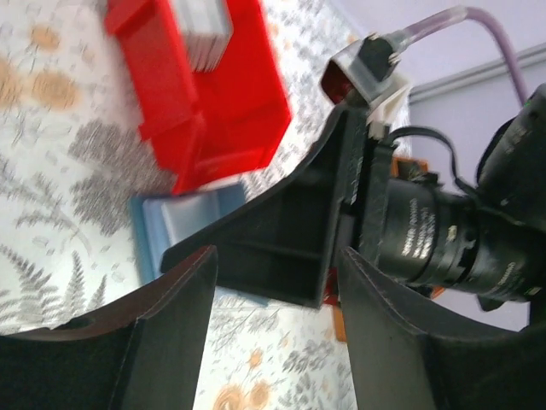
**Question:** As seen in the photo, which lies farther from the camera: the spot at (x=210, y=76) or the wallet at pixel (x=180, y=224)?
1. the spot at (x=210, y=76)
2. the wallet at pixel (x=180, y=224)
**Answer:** 1. the spot at (x=210, y=76)

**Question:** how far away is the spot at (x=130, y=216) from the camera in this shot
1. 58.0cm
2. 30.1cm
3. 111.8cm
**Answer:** 2. 30.1cm

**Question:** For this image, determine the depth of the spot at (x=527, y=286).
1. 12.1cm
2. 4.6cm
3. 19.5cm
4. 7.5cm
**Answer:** 3. 19.5cm

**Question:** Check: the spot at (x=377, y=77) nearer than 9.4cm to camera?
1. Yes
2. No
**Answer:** 2. No

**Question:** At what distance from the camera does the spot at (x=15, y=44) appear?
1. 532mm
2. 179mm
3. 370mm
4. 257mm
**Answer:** 4. 257mm

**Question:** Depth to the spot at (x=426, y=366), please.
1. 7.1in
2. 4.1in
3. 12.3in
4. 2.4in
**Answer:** 4. 2.4in

